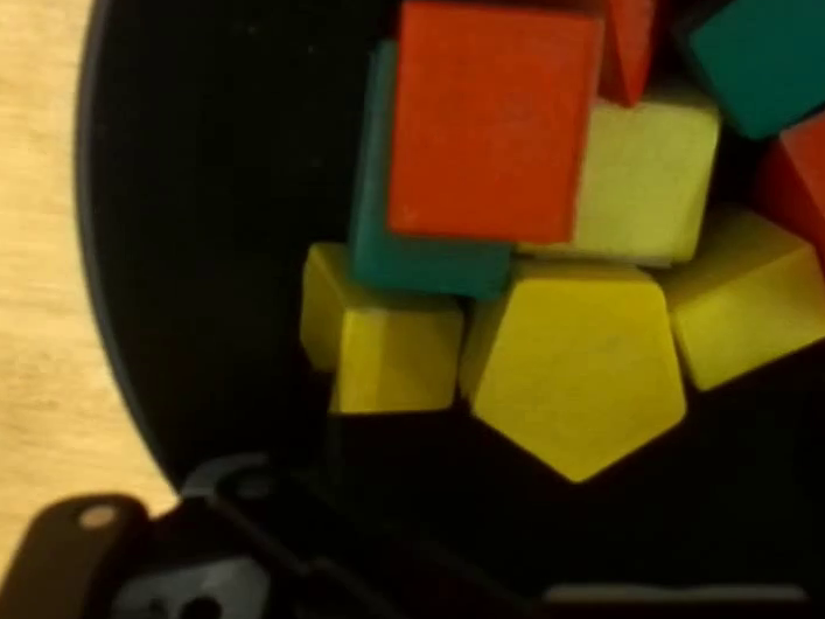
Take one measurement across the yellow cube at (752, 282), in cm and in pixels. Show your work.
True size ≈ 2.7 cm
Edge pixels: (671, 318), (816, 254)
Size in the image = √((816 − 671)² + (318 − 254)²) = 158 px
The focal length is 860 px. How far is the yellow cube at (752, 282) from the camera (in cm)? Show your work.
Depth = focal length × true size / size in the image = 860 × 2.7 / 158 = 14.7 cm
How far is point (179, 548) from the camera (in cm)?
10.9
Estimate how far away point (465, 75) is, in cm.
11.7
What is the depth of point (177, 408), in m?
0.129
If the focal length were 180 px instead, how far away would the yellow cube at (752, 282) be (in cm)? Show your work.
Depth = focal length × true size / size in the image = 180 × 2.7 / 158 = 3.1 cm
